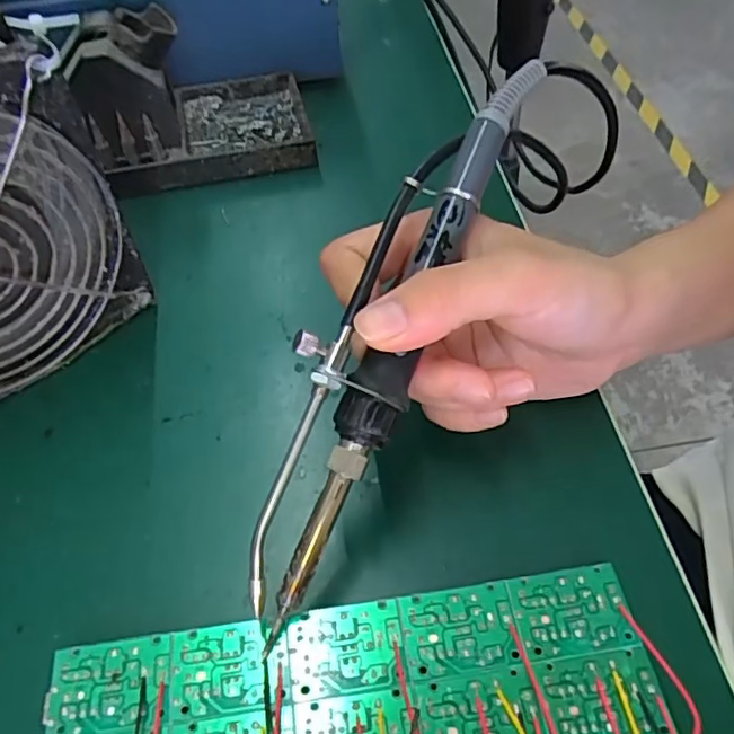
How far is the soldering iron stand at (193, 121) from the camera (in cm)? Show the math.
Opposite edges: (74, 100), (302, 100)
Real span across the view ≈ 12.2 cm
Span in pixels = 302 - 74 = 228 px
Focal length ≈ 650 px
Depth = focal length · real span / span in pixels = 650 · 12.2 / 228 = 34.8 cm
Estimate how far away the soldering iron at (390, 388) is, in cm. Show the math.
Opposite edges: (511, 74), (265, 659)
Real span across the view ≈ 20.2 cm
Span in pixels = √((511 - 265)² + (659 - 74)²) = 635 px
Depth = focal length · real span / span in pixels = 650 · 20.2 / 635 = 20.7 cm
